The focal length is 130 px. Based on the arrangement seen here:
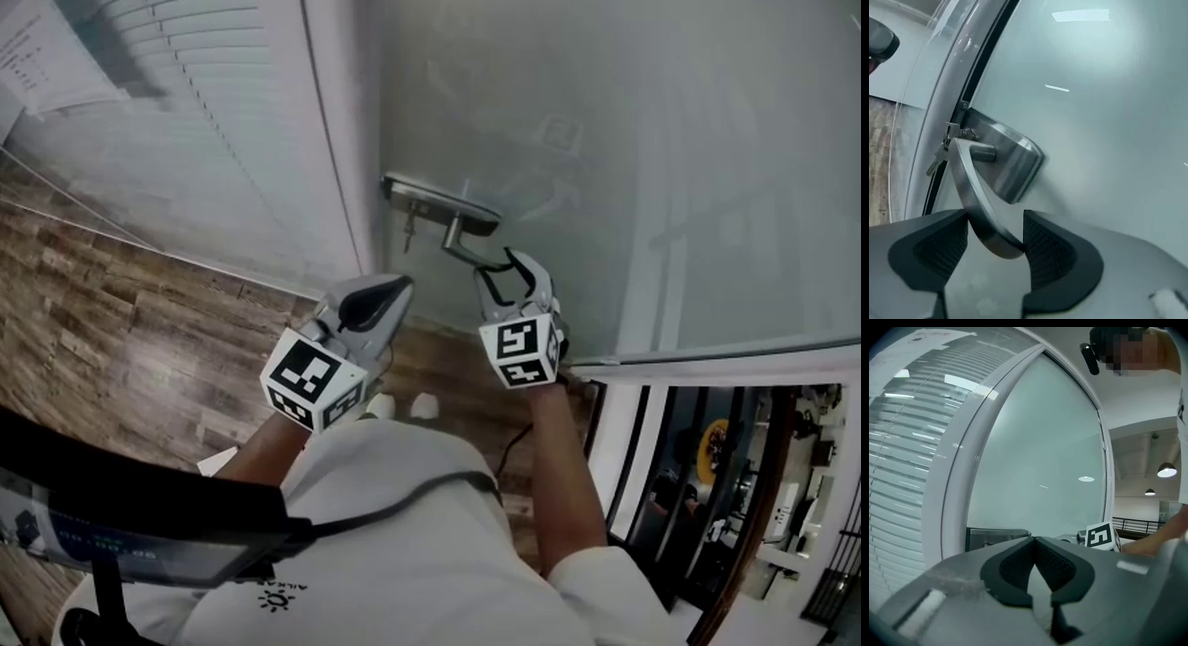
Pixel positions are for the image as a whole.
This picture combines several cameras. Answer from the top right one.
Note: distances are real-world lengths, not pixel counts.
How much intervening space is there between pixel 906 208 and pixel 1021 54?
0.400 meters

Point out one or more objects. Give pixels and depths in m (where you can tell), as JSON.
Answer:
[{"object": "handle", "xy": [976, 195]}, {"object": "key", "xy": [941, 153], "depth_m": 0.145}]

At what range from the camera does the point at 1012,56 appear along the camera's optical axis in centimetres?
14.9

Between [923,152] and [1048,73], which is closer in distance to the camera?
[1048,73]

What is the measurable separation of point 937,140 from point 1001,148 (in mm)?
148

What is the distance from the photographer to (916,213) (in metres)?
0.240

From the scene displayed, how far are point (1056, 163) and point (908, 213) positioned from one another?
352 millimetres

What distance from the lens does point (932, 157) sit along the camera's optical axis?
205 mm

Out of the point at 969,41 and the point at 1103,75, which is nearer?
the point at 1103,75

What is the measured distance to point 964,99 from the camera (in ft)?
0.638

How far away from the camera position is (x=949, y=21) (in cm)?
23.0

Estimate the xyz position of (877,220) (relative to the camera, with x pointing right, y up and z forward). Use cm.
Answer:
(-109.7, -52.1, 59.5)

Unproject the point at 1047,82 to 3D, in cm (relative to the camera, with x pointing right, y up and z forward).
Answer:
(2.2, 7.4, 12.3)

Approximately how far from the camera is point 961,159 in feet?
0.306

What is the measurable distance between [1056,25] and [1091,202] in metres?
0.181

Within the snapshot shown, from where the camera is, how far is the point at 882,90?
73.32 inches

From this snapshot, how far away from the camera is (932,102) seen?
0.176m

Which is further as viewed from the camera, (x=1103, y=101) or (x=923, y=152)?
(x=923, y=152)
